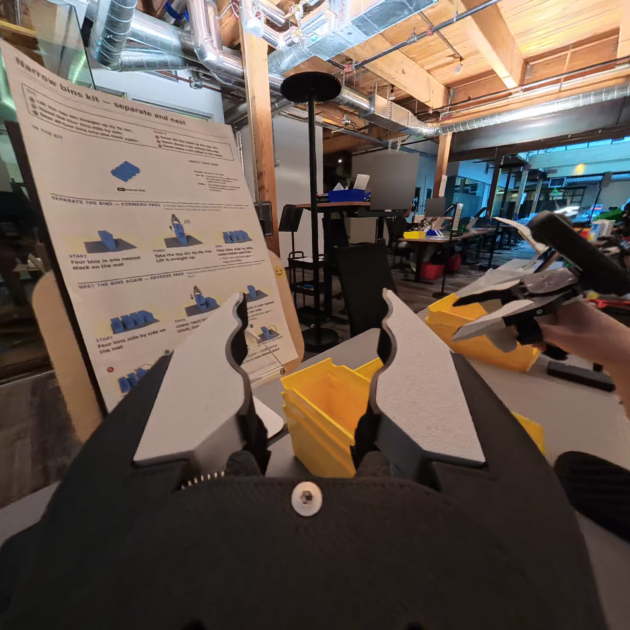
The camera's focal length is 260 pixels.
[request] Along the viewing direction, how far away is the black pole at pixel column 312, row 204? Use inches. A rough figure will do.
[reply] 79 inches
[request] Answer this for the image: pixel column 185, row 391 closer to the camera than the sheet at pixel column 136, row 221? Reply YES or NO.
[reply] YES
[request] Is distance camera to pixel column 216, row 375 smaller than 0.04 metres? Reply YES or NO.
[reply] NO
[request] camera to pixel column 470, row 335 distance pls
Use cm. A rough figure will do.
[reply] 35 centimetres
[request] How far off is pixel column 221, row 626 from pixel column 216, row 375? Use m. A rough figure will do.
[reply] 0.05 metres
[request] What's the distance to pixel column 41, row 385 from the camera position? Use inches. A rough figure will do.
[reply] 75 inches
